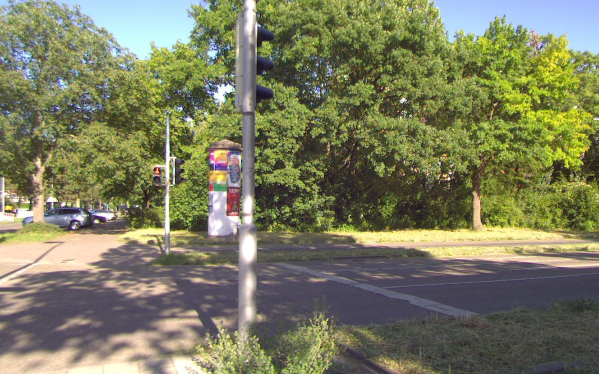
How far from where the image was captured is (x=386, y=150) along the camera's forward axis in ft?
69.5

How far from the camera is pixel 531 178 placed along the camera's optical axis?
4035cm

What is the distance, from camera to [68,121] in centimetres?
2495

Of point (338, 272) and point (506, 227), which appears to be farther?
point (506, 227)

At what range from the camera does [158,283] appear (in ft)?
29.7

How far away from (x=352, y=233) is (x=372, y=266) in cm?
927

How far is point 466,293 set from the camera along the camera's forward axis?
7.89 metres

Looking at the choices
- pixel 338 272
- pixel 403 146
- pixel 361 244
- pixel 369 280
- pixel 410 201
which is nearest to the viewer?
pixel 369 280

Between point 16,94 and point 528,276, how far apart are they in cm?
2084

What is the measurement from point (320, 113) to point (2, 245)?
47.5 feet

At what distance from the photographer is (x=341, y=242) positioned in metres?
19.4

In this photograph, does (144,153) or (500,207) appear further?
(500,207)

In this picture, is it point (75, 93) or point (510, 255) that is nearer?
point (510, 255)

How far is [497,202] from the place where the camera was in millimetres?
33548

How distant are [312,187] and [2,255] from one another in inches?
579

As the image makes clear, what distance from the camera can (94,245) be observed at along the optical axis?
53.2ft

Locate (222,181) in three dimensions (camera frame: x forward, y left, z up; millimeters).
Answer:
(18995, 3265, 221)

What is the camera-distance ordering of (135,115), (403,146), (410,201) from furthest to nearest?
(410,201)
(135,115)
(403,146)

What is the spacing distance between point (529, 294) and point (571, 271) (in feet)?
13.8

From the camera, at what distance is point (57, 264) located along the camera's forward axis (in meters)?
12.1

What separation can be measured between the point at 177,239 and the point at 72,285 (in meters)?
9.18

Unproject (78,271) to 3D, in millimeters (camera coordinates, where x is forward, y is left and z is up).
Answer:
(10881, 5424, -1992)

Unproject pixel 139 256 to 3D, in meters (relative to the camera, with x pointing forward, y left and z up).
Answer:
(14.18, 5.12, -2.14)
